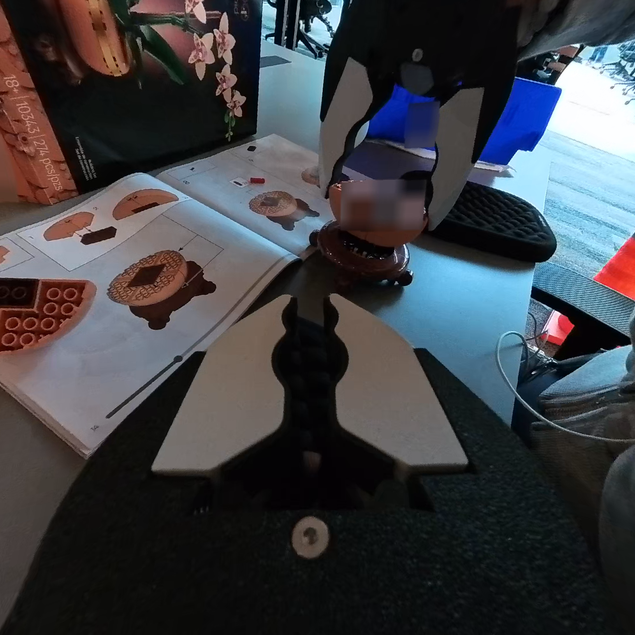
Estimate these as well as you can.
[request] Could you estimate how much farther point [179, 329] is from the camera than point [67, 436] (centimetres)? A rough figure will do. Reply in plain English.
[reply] I'd say 5 centimetres.
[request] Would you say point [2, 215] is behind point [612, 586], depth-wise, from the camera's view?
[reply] Yes.
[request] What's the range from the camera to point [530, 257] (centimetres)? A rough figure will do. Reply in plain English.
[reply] Somewhere near 34 centimetres.
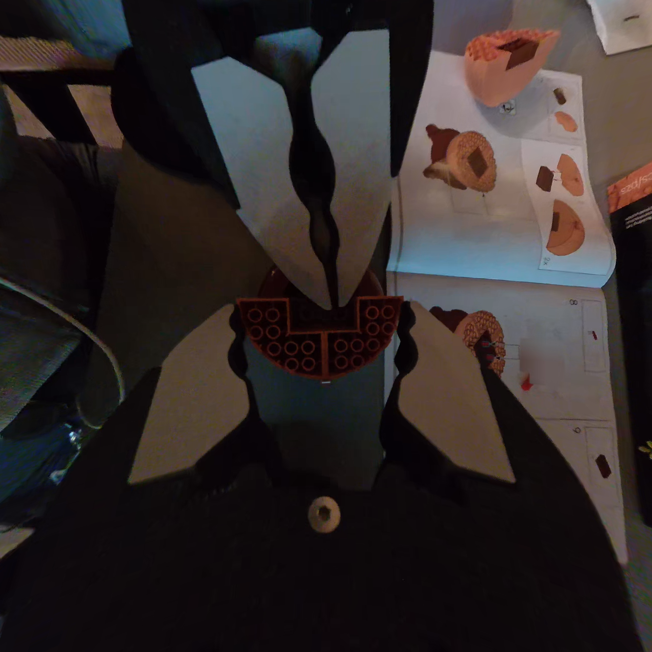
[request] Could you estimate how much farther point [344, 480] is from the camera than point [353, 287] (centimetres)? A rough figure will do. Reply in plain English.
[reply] I'd say 5 centimetres.
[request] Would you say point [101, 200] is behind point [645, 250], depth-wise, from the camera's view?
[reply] Yes.
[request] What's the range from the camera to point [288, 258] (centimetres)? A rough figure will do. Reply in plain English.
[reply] Somewhere near 11 centimetres.
